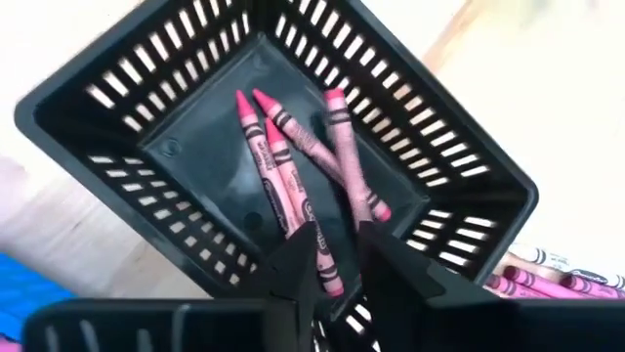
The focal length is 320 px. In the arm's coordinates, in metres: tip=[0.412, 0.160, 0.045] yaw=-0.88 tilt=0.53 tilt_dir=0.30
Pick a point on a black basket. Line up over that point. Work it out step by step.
Black basket: at (129, 116)
Going straight down, the gripper lands at: (309, 227)
Offset right in the image ≈ -0.080 m
Offset up in the image ≈ 0.045 m
Image right, in the arm's axes = (cos(yaw), sin(yaw)) = (cos(-0.88), sin(-0.88)) = (0.637, -0.771)
Image up, in the arm's axes = (-sin(yaw), cos(yaw)) = (0.771, 0.637)
Move = offset right * image right + offset up * image up = -0.080 * (0.637, -0.771) + 0.045 * (0.771, 0.637) = (-0.016, 0.090) m
Goal = tip + move = (0.412, 0.160) + (-0.016, 0.090) = (0.396, 0.250) m
Distance to move = sqrt((-0.016)^2 + 0.090^2) = 0.091 m
Lined up to begin with (within 0.02 m)? 0.091 >= 0.02, so no
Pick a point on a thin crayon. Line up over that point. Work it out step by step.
Thin crayon: at (515, 274)
Going straight down, the gripper lands at: (309, 227)
Offset right in the image ≈ 0.120 m
Offset up in the image ≈ -0.026 m
Image right, in the arm's axes = (cos(yaw), sin(yaw)) = (cos(-0.88), sin(-0.88)) = (0.637, -0.771)
Image up, in the arm's axes = (-sin(yaw), cos(yaw)) = (0.771, 0.637)
Move = offset right * image right + offset up * image up = 0.120 * (0.637, -0.771) + (-0.026) * (0.771, 0.637) = (0.056, -0.109) m
Goal = tip + move = (0.412, 0.160) + (0.056, -0.109) = (0.468, 0.051) m
Distance to move = sqrt(0.056^2 + (-0.109)^2) = 0.123 m
Lined up to begin with (within 0.02 m)? 0.123 >= 0.02, so no
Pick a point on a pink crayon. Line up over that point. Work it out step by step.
Pink crayon: at (278, 147)
Going straight down, the gripper lands at: (309, 227)
Offset right in the image ≈ -0.016 m
Offset up in the image ≈ 0.038 m
Image right, in the arm's axes = (cos(yaw), sin(yaw)) = (cos(-0.88), sin(-0.88)) = (0.637, -0.771)
Image up, in the arm's axes = (-sin(yaw), cos(yaw)) = (0.771, 0.637)
Move = offset right * image right + offset up * image up = -0.016 * (0.637, -0.771) + 0.038 * (0.771, 0.637) = (0.019, 0.037) m
Goal = tip + move = (0.412, 0.160) + (0.019, 0.037) = (0.431, 0.197) m
Distance to move = sqrt(0.019^2 + 0.037^2) = 0.042 m
Lined up to begin with (within 0.02 m)? 0.042 >= 0.02, so no
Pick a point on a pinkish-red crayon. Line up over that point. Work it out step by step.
Pinkish-red crayon: at (255, 136)
Going straight down, the gripper lands at: (309, 227)
Offset right in the image ≈ -0.028 m
Offset up in the image ≈ 0.044 m
Image right, in the arm's axes = (cos(yaw), sin(yaw)) = (cos(-0.88), sin(-0.88)) = (0.637, -0.771)
Image up, in the arm's axes = (-sin(yaw), cos(yaw)) = (0.771, 0.637)
Move = offset right * image right + offset up * image up = -0.028 * (0.637, -0.771) + 0.044 * (0.771, 0.637) = (0.016, 0.050) m
Goal = tip + move = (0.412, 0.160) + (0.016, 0.050) = (0.428, 0.210) m
Distance to move = sqrt(0.016^2 + 0.050^2) = 0.052 m
Lined up to begin with (within 0.02 m)? 0.052 >= 0.02, so no
